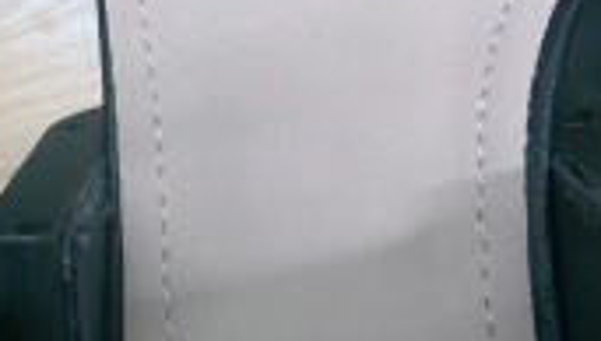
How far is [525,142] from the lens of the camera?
8.7cm

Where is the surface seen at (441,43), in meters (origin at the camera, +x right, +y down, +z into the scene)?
(0.016, -0.014, 0.088)

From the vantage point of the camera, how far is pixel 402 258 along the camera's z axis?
0.087 meters

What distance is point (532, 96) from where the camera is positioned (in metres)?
0.087

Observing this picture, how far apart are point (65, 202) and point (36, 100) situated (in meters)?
0.372

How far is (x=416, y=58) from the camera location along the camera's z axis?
8.8 cm

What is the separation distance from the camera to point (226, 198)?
90 millimetres

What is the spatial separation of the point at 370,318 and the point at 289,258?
1.1 cm

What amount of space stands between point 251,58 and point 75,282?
0.110 ft

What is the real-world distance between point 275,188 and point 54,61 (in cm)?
37.2

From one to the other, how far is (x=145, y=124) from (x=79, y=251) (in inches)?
0.85

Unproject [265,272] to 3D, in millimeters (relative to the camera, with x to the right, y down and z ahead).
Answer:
(-4, 12, 88)

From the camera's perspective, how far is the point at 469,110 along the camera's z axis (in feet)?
0.286

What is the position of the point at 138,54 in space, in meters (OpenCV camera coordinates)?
(-0.020, -0.014, 0.092)

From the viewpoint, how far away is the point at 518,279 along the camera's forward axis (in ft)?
0.283

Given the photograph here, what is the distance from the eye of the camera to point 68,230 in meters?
0.075

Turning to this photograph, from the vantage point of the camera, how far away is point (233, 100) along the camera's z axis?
3.56 inches

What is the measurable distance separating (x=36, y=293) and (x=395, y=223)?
3.9 cm
